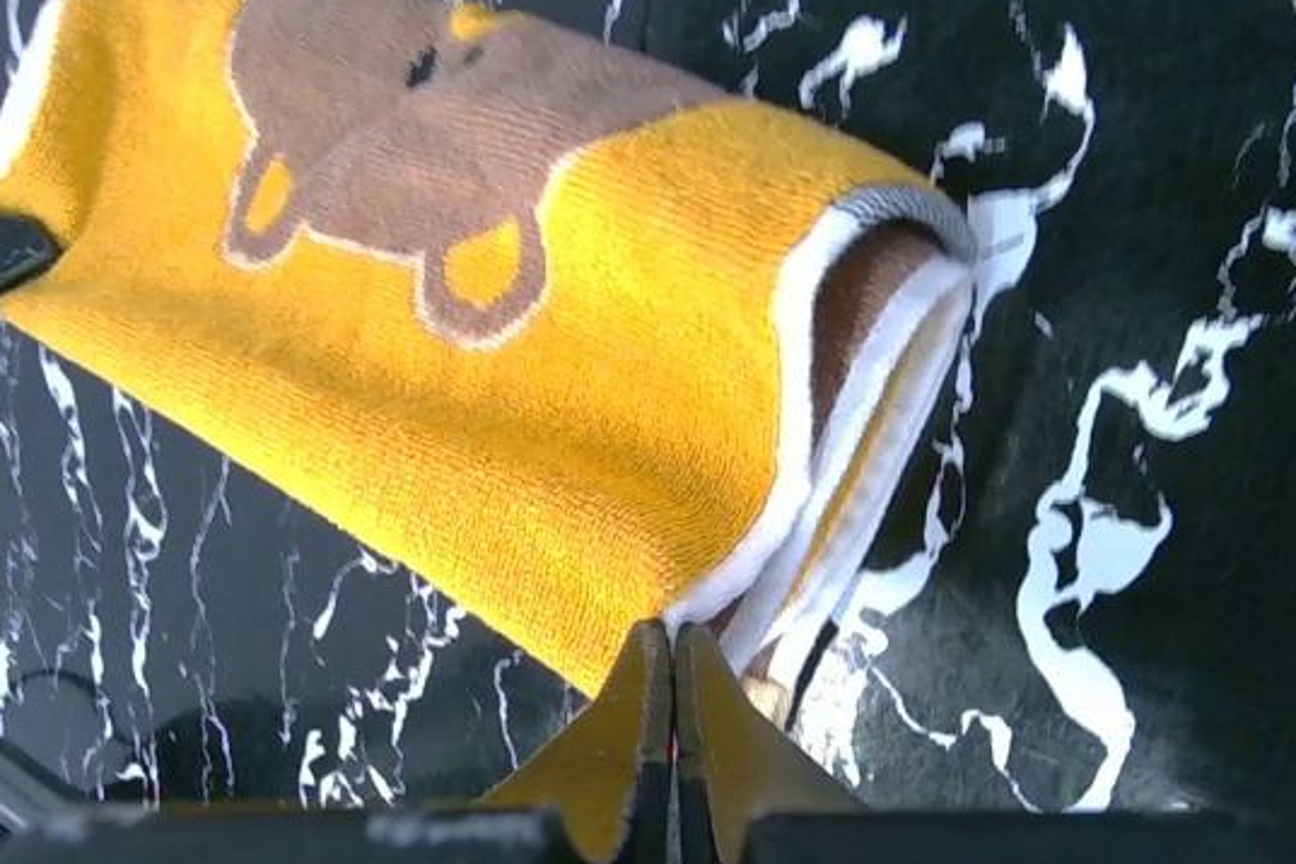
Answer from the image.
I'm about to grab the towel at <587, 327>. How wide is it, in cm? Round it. approximately 11 cm
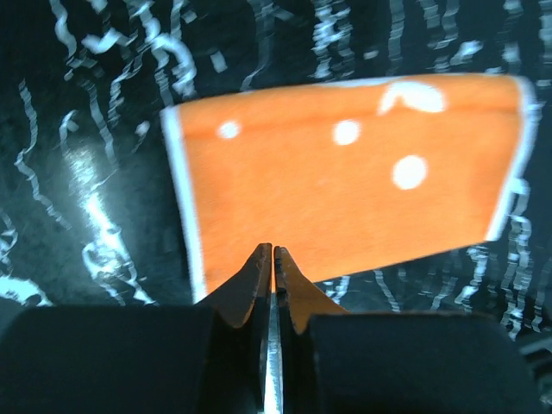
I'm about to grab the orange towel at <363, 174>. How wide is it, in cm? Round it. approximately 13 cm
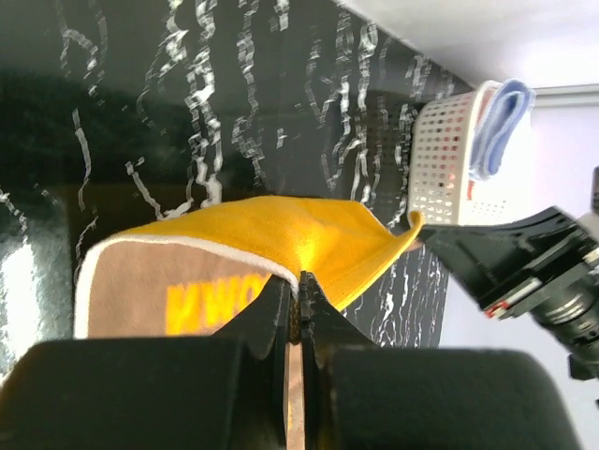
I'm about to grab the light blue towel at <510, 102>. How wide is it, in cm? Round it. approximately 4 cm
